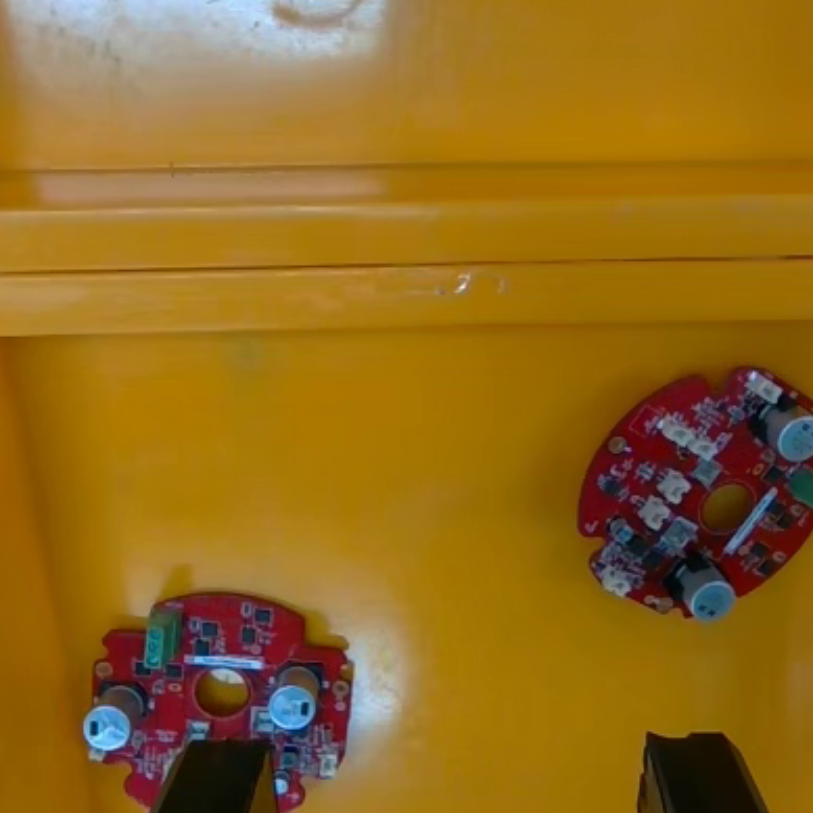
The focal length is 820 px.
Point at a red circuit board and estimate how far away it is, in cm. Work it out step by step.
Pixel: (651, 500)
Endpoints: (607, 588), (802, 393)
Apparent span = sqrt((802 - 607)^2 + (588 - 393)^2) = 276 px
Physical span ≈ 9.1 cm
Depth = focal length * physical span / apparent span = 820 * 9.1 / 276 = 27.0 cm
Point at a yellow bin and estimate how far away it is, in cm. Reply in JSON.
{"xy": [370, 291], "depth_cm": 19.7}
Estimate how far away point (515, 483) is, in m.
0.280
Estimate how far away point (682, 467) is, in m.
0.267
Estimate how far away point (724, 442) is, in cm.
26.8
